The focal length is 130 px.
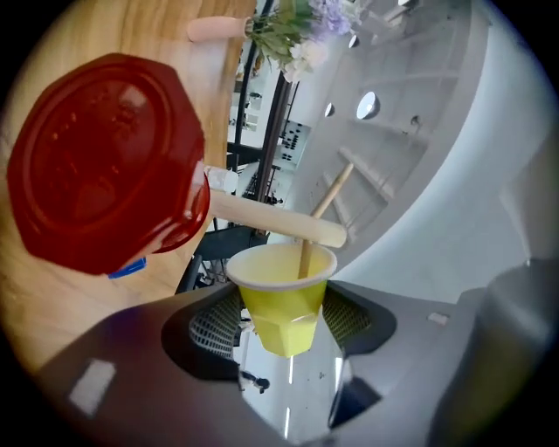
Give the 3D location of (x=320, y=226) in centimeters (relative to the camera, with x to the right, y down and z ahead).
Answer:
(3.1, 0.6, 10.2)

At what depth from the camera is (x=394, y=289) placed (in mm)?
2058

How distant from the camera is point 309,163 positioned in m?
6.170

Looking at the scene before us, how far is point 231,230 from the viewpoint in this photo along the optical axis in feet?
2.950

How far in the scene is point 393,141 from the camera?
241.2 centimetres

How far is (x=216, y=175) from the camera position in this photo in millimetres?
361

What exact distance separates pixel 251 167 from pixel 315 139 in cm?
318.5

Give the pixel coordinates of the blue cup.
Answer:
[127, 268]

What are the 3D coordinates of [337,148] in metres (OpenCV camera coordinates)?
(2.569, -3.269, 5.419)

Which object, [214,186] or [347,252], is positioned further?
[347,252]

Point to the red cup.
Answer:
(106, 167)

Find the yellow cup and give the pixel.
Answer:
[286, 306]

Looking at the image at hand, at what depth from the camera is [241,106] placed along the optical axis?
1.850ft

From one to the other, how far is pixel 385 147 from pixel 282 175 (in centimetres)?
515.5

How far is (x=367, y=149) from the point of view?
347.9 centimetres

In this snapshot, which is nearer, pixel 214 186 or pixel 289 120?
pixel 214 186

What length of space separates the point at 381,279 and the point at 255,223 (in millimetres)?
2732

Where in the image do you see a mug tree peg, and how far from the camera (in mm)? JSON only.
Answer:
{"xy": [272, 221], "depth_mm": 99}

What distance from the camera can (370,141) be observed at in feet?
10.827

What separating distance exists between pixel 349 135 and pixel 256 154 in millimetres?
5578

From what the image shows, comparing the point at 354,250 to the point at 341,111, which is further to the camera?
the point at 341,111
